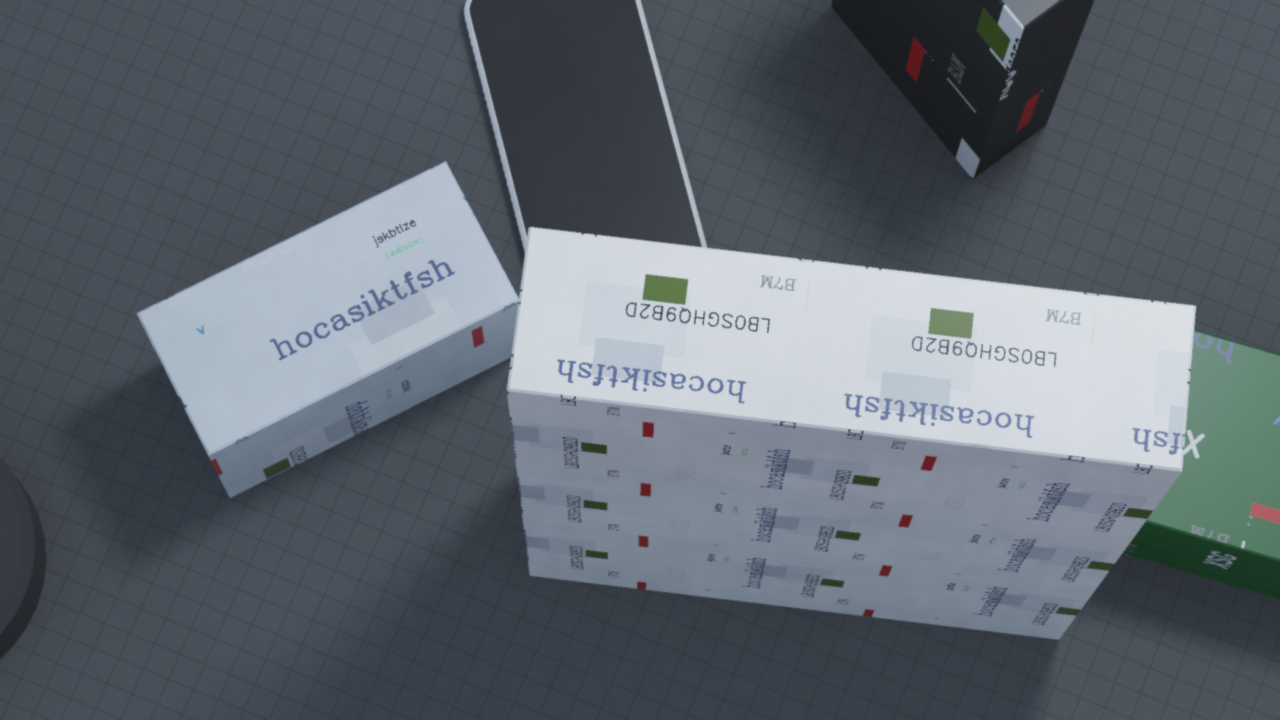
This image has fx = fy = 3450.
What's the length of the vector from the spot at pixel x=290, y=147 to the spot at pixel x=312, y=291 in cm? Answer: Approx. 11 centimeters
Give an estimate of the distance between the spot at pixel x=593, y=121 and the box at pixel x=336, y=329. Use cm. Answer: Approx. 16 centimeters
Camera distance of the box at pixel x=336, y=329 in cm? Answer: Approx. 128 centimeters
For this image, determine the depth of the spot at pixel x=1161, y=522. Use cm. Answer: Approx. 128 centimeters
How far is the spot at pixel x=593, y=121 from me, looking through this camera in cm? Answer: Approx. 137 centimeters
